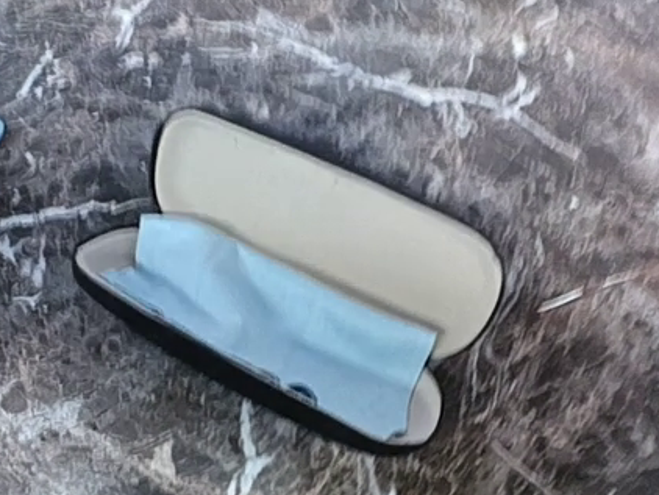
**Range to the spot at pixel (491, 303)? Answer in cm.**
19.7 cm

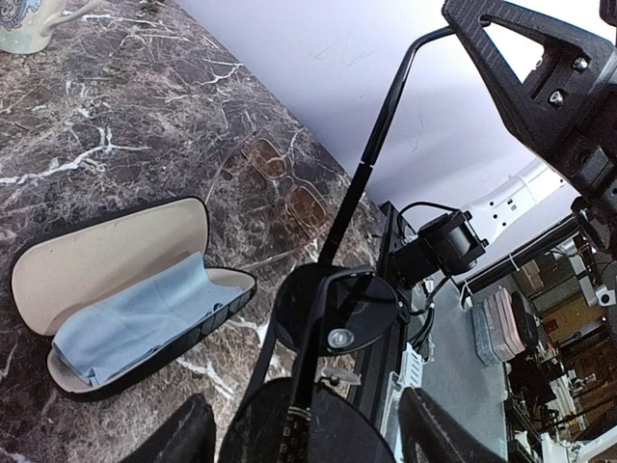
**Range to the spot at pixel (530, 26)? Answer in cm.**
9.8 cm

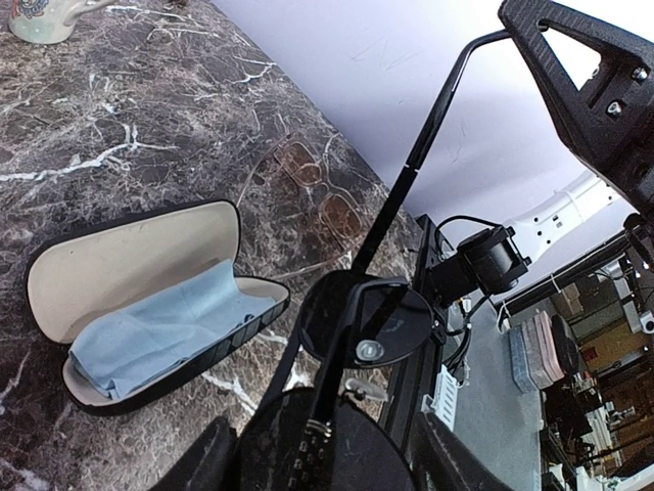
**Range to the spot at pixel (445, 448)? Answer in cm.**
6.9 cm

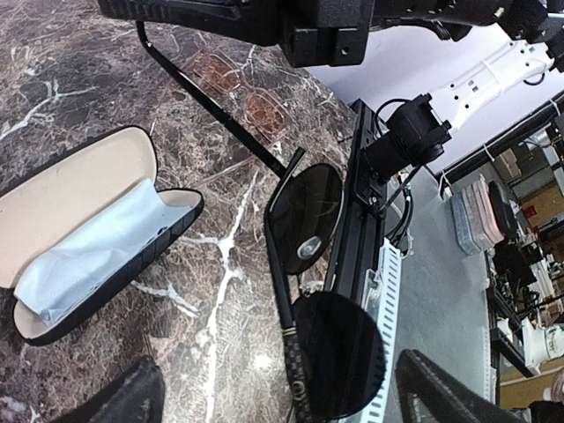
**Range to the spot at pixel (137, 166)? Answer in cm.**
22.3 cm

